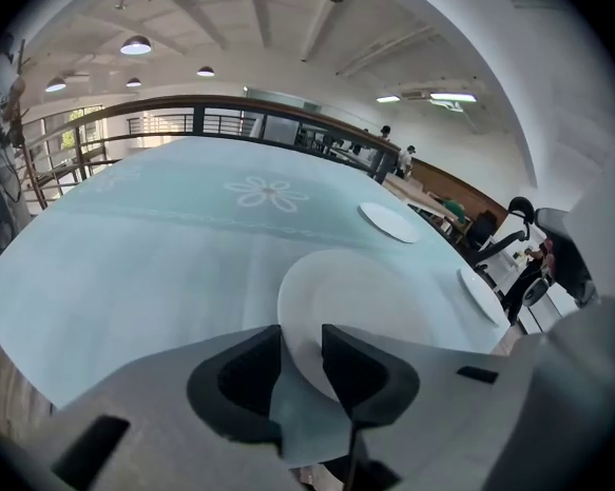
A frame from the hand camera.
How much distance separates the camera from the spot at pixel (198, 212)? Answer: 186 mm
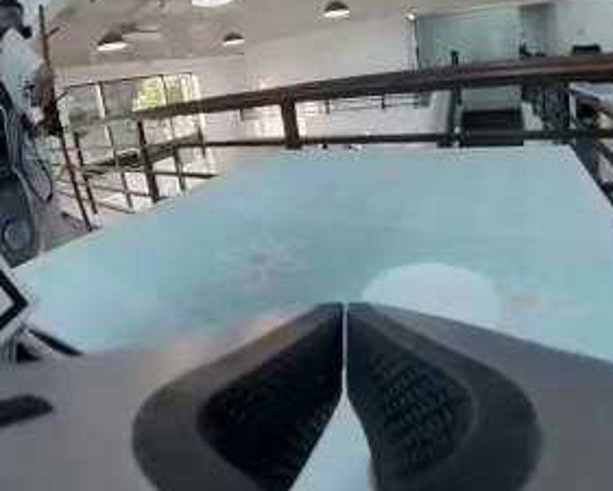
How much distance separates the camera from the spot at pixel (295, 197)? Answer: 741 mm
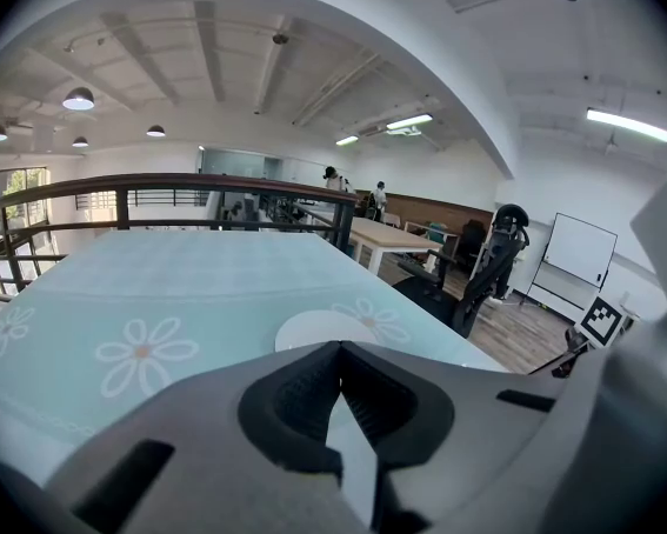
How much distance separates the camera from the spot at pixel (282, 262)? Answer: 513 mm
